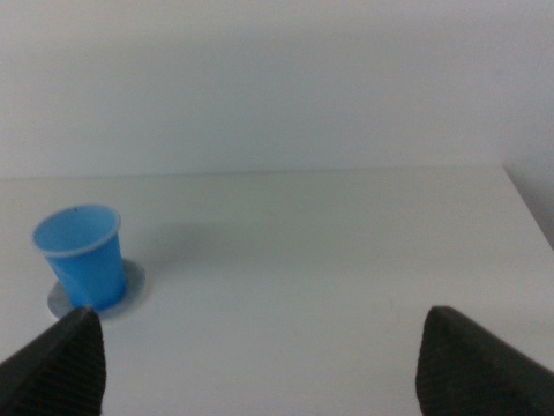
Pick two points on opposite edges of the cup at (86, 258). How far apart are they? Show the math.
True size ≈ 5.8 cm
Edges: (48, 263), (121, 255)
Size in the image = √((121 - 48)² + (263 - 255)²) = 73 px
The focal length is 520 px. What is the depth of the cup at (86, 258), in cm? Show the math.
Depth = focal length × true size / size in the image = 520 × 5.8 / 73 = 41.3 cm
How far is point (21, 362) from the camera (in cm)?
9.0
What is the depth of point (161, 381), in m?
0.385
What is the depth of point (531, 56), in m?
0.531
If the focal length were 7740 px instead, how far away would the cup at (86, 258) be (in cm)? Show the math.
Depth = focal length × true size / size in the image = 7740 × 5.8 / 73 = 615.0 cm
